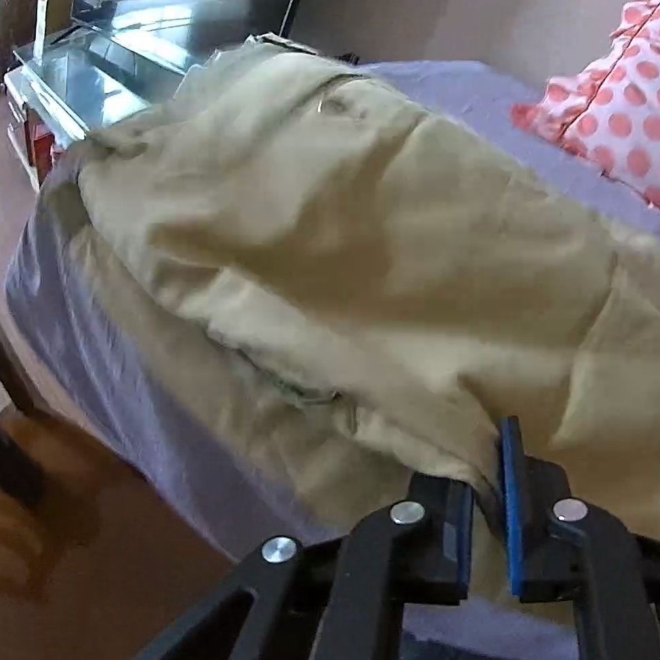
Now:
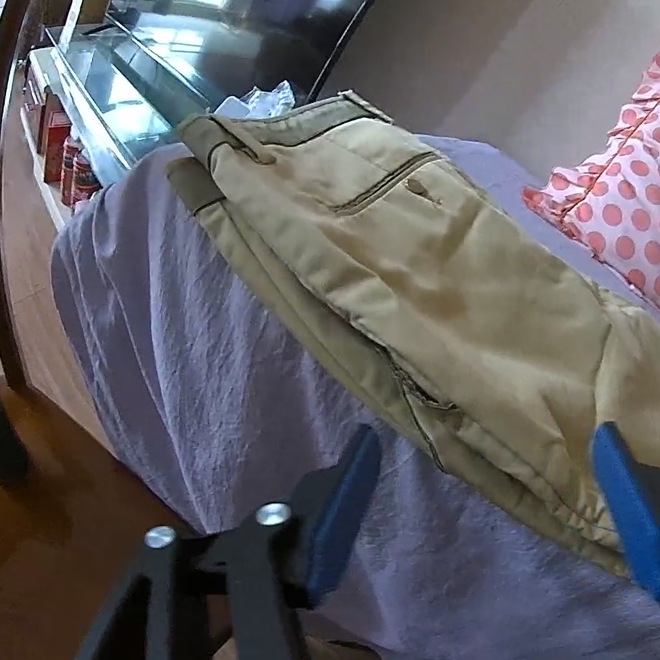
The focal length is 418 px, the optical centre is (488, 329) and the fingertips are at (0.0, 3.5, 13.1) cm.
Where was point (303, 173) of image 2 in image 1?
[182, 151]
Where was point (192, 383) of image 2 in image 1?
[124, 406]
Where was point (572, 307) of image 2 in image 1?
[549, 251]
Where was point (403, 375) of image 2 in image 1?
[267, 373]
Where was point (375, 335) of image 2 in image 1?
[224, 338]
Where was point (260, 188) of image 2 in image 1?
[113, 201]
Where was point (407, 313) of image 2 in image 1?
[265, 301]
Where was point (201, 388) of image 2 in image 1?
[132, 410]
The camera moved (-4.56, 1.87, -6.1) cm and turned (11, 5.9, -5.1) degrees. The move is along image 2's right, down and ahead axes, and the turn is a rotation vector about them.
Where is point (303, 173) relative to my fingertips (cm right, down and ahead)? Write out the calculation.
Match in image 1: (182, 151)
Lens distortion: too large to triangulate
Depth by eye ≈ 19.4 cm
Right of the camera ≈ -9.8 cm
Down from the camera ≈ -8.2 cm
Offset = (right, down, depth) - fingertips = (-9.8, -8.2, 19.4) - (0.0, 3.5, 13.1) = (-9.8, -11.7, 6.3) cm
Between the fingers? no
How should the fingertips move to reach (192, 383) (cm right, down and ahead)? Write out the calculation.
Match in image 1: (124, 406)
Lens distortion: too large to triangulate
Depth by eye ≈ 18.2 cm
Right of the camera ≈ -15.9 cm
Down from the camera ≈ 2.9 cm
Offset = (right, down, depth) - fingertips = (-15.9, 2.9, 18.2) - (0.0, 3.5, 13.1) = (-15.9, -0.6, 5.1) cm
Between the fingers? no
